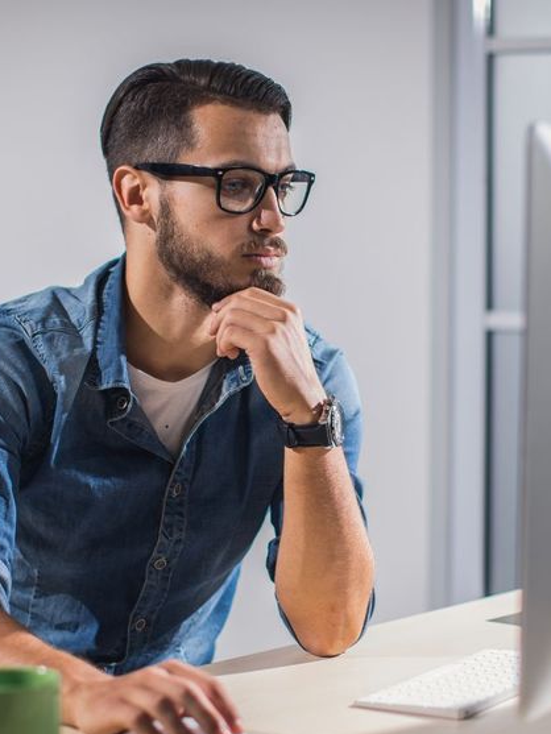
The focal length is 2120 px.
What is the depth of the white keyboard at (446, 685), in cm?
215.1
